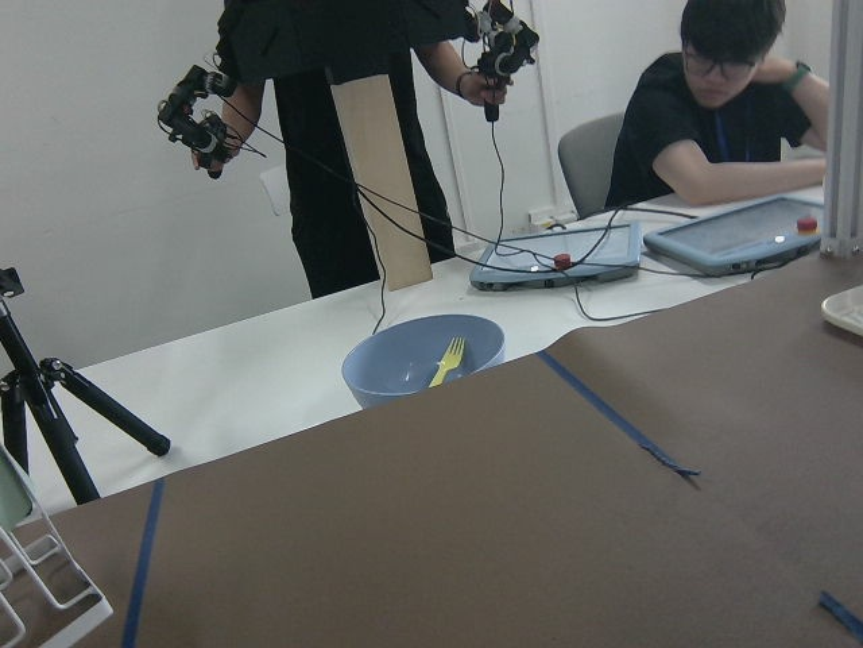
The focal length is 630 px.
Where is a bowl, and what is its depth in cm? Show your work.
Pixel: (391, 365)
Opposite edges: (343, 379), (499, 327)
Size in the image = sqrt((499 - 343)^2 + (379 - 327)^2) = 164 px
Physical size ≈ 19.6 cm
Depth = focal length * physical size / size in the image = 630 * 19.6 / 164 = 75.3 cm
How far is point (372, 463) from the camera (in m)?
0.545
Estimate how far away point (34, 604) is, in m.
0.465
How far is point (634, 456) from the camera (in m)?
0.480
